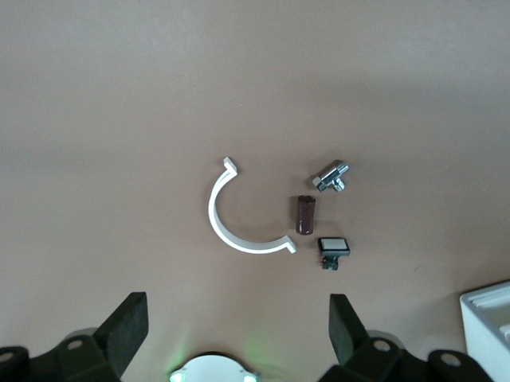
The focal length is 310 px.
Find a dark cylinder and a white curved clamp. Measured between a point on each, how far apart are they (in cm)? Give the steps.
Dark cylinder: at (305, 200), depth ≈ 49.7 cm
White curved clamp: at (250, 247), depth ≈ 54.0 cm
Gap across the image ≈ 12.1 cm
Depth gap = 54.0 − 49.7 = 4.3 cm
Total distance = √(gap across the image² + depth gap²) = √(12.1² + 4.3²) = 12.8 cm
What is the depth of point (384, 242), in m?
0.554
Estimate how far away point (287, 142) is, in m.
0.479
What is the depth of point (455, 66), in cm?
43.5
